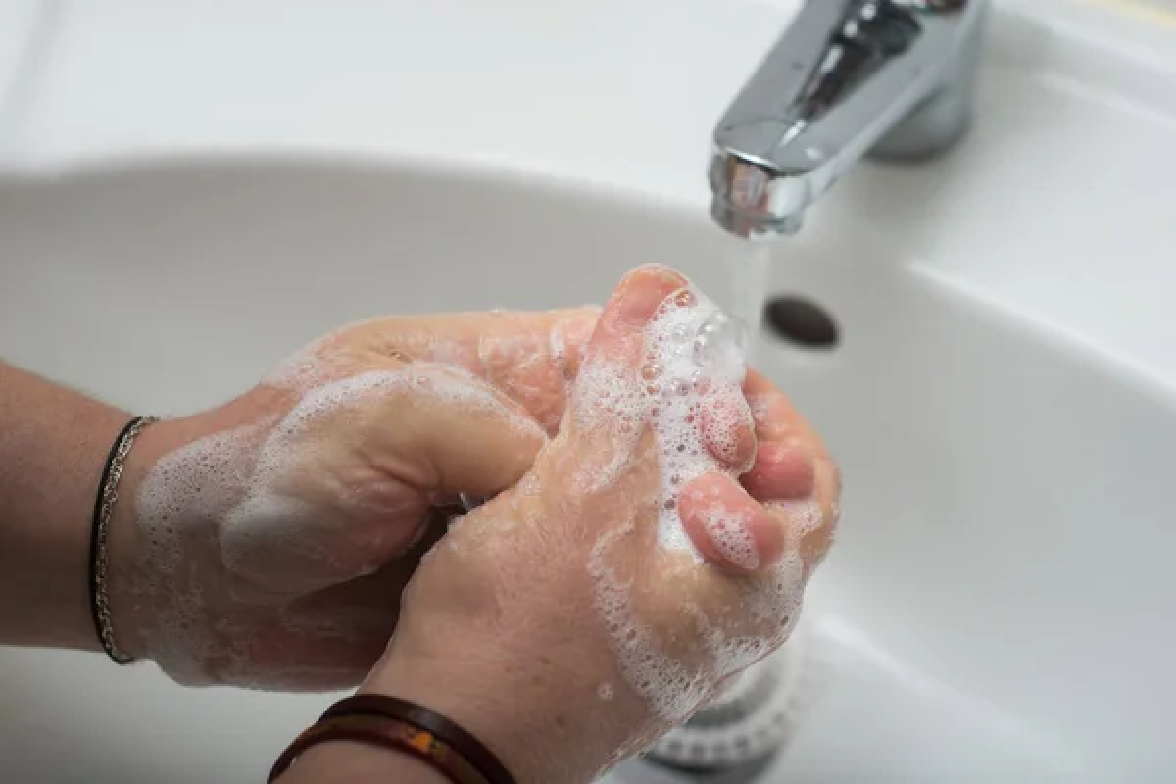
In the real world, how long is the bracelet at (104, 532), in cm?
Answer:
6.2 cm.
